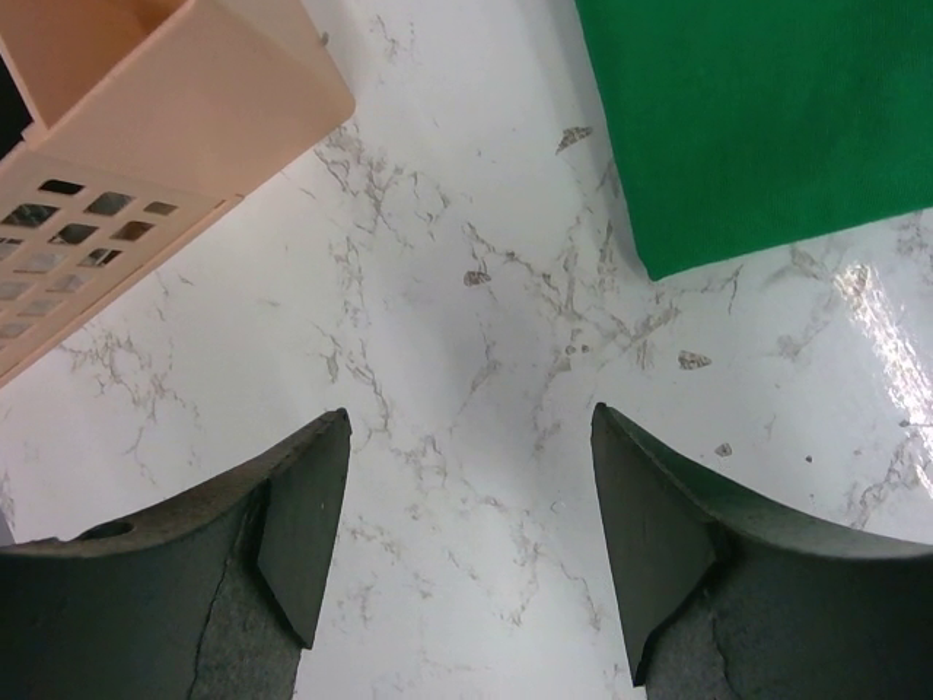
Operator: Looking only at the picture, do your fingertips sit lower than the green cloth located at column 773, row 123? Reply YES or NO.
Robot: YES.
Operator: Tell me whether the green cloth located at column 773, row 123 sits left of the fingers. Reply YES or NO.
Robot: NO
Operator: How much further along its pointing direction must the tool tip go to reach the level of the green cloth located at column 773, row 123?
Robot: 8.5 centimetres along the approach axis.
